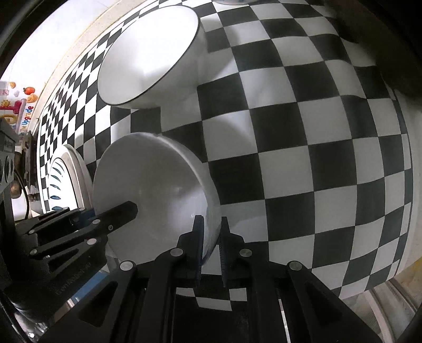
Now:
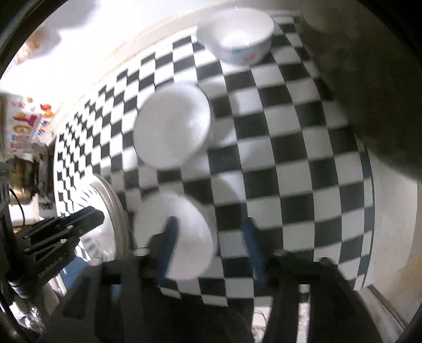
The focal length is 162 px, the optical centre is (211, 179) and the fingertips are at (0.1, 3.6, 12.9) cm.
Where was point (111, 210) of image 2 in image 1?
[76, 182]
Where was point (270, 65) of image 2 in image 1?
[273, 4]
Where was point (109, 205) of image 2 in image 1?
[75, 177]
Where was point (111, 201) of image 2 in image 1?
[76, 172]
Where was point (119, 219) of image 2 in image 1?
[84, 193]
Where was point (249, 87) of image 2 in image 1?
[250, 21]
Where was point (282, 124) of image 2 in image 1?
[297, 53]
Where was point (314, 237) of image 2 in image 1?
[355, 207]
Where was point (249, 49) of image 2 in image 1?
out of view
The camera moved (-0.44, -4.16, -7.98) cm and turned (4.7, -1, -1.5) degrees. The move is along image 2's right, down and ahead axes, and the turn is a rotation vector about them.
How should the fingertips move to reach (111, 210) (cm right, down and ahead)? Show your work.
Match in image 1: (76, 182)
Lens distortion: too large to triangulate
Depth by eye ≈ 26.5 cm
Right of the camera ≈ -19.3 cm
Down from the camera ≈ 6.0 cm
From the fingertips = (right, down, depth) - fingertips = (-19.3, 6.0, 26.5) - (0.1, 3.6, 12.9) = (-19.4, 2.4, 13.6) cm
If I closed now, would that point be between the fingertips? no
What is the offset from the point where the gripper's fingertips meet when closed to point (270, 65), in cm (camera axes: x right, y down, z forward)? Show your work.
Match in image 1: (273, 4)
Lens distortion: too large to triangulate
Depth by eye ≈ 19.7 cm
Right of the camera ≈ 9.3 cm
Down from the camera ≈ -18.0 cm
From the fingertips = (right, down, depth) - fingertips = (9.3, -18.0, 19.7) - (0.1, 3.6, 12.9) = (9.2, -21.6, 6.8) cm
If I closed now, would that point be between the fingertips? no
